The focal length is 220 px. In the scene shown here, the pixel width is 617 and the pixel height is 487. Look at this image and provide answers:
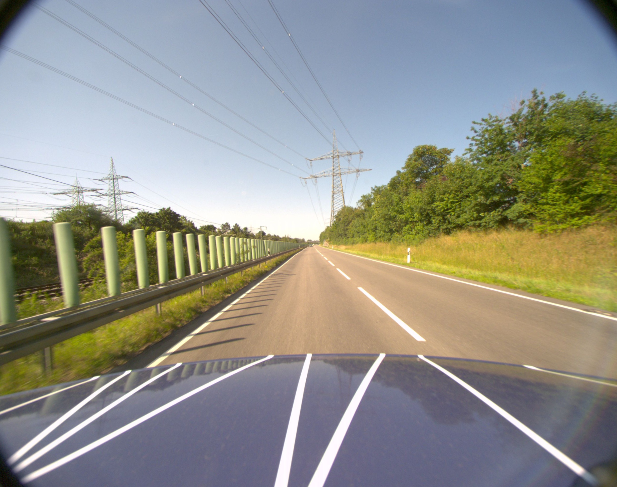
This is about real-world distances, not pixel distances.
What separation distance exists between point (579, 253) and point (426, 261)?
7351 millimetres

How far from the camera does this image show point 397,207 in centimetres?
2341

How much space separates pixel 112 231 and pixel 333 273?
50439mm

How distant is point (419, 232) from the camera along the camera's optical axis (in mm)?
21116

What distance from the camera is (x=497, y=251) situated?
11641 mm

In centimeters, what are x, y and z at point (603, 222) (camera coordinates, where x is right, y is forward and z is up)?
(1055, 777, 84)

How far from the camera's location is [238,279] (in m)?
10.5

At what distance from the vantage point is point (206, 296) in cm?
690

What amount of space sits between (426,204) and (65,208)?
187 feet

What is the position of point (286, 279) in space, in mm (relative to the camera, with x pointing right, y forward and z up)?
(-1142, 10597, -1617)

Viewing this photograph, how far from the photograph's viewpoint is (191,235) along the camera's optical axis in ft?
228

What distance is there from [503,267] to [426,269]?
11.4ft

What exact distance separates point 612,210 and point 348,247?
40.5 m

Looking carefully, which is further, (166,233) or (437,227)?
(166,233)

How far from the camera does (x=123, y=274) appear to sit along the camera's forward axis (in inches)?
283

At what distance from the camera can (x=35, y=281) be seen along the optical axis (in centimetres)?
2252

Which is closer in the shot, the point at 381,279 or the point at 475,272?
the point at 381,279

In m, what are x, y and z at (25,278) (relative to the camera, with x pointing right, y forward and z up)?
(-29.31, 22.33, -3.31)

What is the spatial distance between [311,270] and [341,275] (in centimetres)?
288

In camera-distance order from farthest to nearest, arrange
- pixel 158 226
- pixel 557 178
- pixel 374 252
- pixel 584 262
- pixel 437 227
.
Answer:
pixel 158 226 → pixel 374 252 → pixel 437 227 → pixel 557 178 → pixel 584 262

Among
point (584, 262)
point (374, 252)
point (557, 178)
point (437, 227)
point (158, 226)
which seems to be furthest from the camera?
point (158, 226)

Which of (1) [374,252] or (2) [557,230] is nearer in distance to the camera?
(2) [557,230]

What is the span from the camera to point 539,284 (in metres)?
7.09
